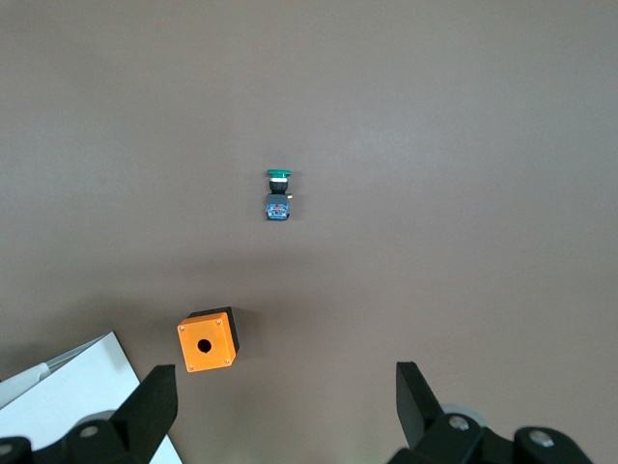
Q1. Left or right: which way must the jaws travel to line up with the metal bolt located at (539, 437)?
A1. Right, I think.

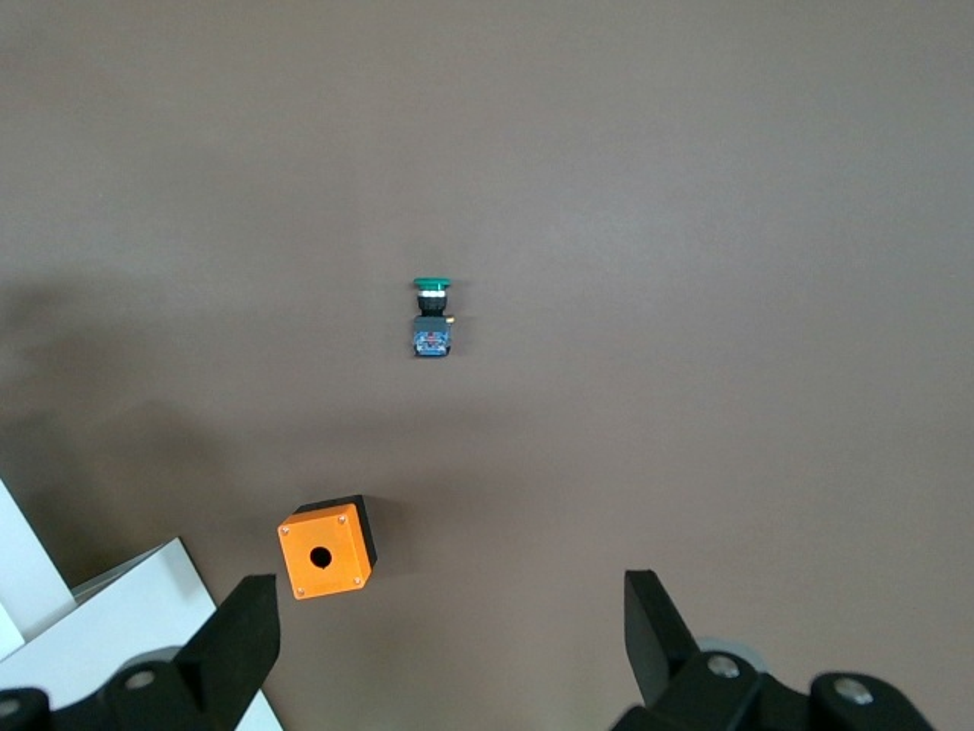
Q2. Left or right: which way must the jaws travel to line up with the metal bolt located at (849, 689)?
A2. Right, I think.

